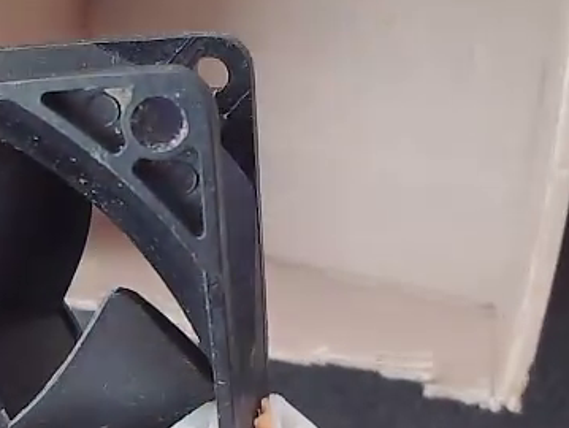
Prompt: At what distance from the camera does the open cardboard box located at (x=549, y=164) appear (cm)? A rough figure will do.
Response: 19cm

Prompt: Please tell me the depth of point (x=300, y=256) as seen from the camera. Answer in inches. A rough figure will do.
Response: 12in

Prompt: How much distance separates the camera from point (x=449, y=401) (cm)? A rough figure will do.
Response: 29cm

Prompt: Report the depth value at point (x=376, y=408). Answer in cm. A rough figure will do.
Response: 30cm

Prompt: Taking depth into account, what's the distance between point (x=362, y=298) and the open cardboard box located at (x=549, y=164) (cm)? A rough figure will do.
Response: 10cm

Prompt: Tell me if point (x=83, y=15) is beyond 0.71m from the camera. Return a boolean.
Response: False

